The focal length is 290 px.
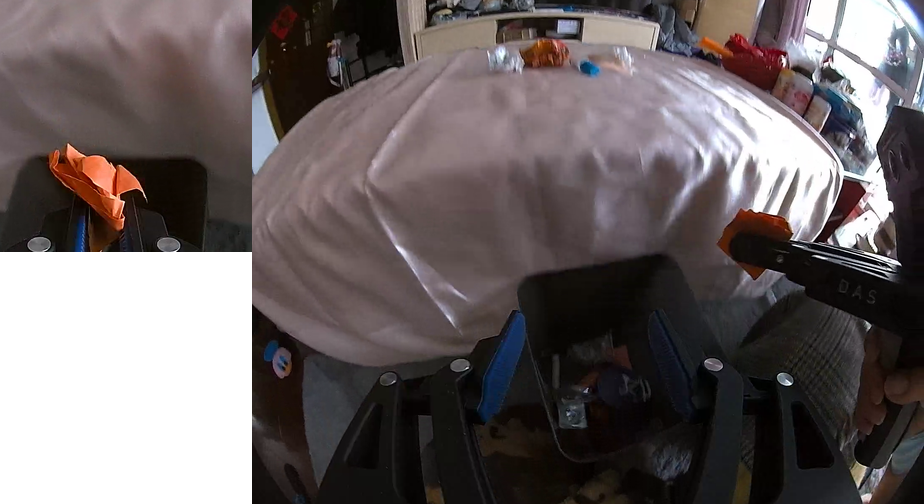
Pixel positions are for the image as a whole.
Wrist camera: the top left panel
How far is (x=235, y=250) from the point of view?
0.401 meters

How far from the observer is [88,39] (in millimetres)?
150

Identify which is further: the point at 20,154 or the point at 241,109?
the point at 20,154

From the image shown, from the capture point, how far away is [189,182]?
0.250 m

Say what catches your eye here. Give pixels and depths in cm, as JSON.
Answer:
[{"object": "crumpled orange paper", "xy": [95, 180], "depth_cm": 10.3}]

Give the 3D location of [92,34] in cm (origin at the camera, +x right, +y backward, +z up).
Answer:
(-1.7, -14.9, 4.8)

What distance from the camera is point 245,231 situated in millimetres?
412

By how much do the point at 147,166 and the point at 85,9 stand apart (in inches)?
6.14

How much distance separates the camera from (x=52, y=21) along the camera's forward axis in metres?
0.165

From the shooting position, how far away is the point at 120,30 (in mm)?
144

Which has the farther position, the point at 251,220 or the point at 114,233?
the point at 251,220

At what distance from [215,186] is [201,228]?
54mm

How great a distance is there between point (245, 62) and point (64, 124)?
0.142 m

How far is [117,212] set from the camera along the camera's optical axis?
9.6 centimetres

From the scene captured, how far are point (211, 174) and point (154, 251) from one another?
190 millimetres

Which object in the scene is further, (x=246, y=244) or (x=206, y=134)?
(x=246, y=244)

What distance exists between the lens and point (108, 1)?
0.523 ft

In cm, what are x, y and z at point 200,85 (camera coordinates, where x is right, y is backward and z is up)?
(4.0, -15.3, 2.2)
